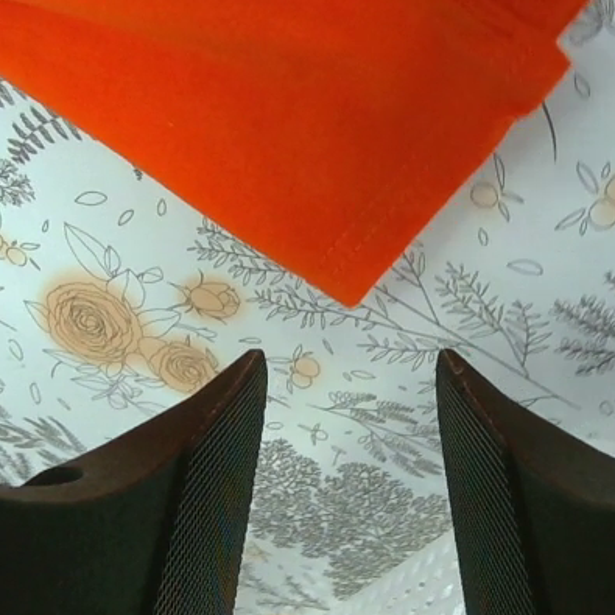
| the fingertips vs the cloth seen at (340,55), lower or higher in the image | lower |
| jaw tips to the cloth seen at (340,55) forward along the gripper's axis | 7.7 cm |
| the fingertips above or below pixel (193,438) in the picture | above |
